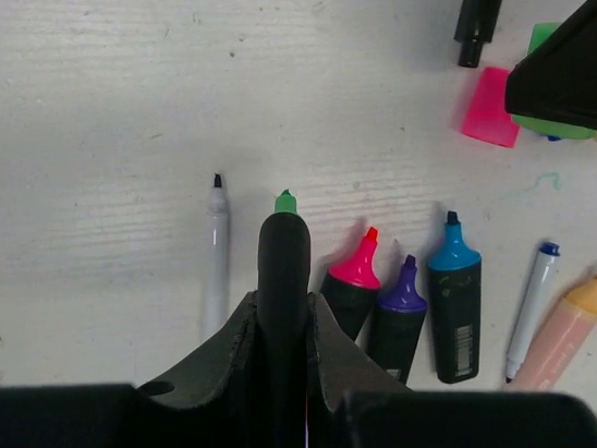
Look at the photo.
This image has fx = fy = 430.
Query: Could you work out the distance between the thin white pen located at (x=216, y=261) and the peach marker located at (x=562, y=330)?
[1] 96 millimetres
[2] 193 millimetres
[3] 389 millimetres
Result: 2
Query: Please compute the straight-line distance between the black highlighter barrel located at (x=285, y=261) and pixel (x=536, y=388).
[1] 96 millimetres
[2] 400 millimetres
[3] 47 millimetres
[4] 196 millimetres
Result: 4
Query: I need to know: is the black highlighter barrel located at (x=285, y=261) nearer the camera than the thin white pen located at (x=216, y=261) is?
[1] Yes
[2] No
Result: 1
Query: Estimate the camera's range to the peach marker located at (x=562, y=330).
[1] 356 millimetres
[2] 229 millimetres
Result: 2
Query: Identify whichever of pixel (x=536, y=388) and pixel (x=290, y=10) lies farther from the camera.
[1] pixel (x=536, y=388)
[2] pixel (x=290, y=10)
Result: 1
Query: Pixel (x=294, y=70) to pixel (x=214, y=97), how far?
[1] 36 millimetres
[2] 242 millimetres
[3] 128 millimetres
[4] 67 millimetres
Result: 1
Query: Which one's further back, pixel (x=294, y=70) or pixel (x=368, y=319)?
[1] pixel (x=294, y=70)
[2] pixel (x=368, y=319)
Result: 2
